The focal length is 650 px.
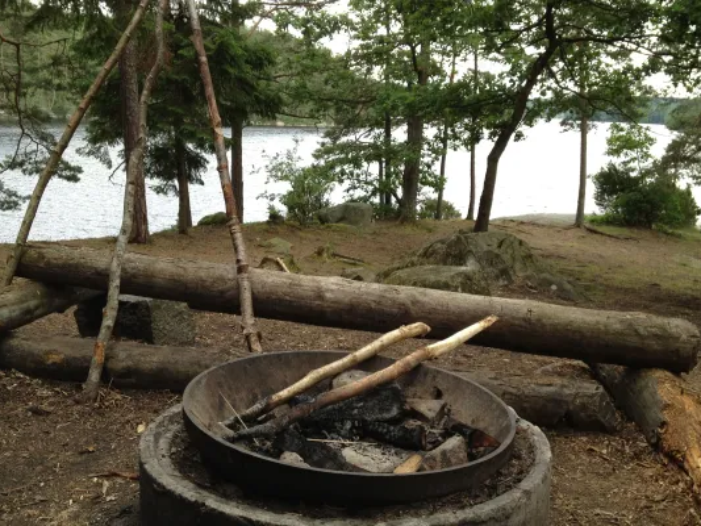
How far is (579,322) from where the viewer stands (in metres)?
4.41

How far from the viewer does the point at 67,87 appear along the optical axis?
1391 centimetres

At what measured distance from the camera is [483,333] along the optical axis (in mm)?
4430

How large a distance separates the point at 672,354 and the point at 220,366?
9.79 ft

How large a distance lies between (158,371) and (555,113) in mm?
10192

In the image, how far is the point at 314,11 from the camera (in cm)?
1490

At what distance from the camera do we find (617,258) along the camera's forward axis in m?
13.9

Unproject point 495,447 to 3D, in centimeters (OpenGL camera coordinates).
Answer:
(64, -82, -286)

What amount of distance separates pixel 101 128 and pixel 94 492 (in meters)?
10.4

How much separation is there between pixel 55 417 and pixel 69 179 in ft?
36.6

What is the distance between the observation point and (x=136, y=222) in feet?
37.7

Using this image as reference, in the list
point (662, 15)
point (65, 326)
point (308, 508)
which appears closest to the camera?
point (308, 508)

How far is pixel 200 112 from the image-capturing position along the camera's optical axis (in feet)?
40.0

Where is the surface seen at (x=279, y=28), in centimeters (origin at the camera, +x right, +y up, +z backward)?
(-170, 563, -1552)

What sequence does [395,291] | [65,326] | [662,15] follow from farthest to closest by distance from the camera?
1. [662,15]
2. [65,326]
3. [395,291]

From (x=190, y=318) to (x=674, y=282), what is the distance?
8957mm

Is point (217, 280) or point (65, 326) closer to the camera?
point (217, 280)

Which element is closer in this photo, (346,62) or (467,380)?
(467,380)

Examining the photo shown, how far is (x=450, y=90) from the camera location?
1078cm

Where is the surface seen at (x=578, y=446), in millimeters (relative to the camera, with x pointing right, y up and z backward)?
(1487, -1199, -4242)

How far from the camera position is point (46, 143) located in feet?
44.2

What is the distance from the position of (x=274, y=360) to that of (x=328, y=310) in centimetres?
118

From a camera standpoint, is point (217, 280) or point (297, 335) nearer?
point (217, 280)
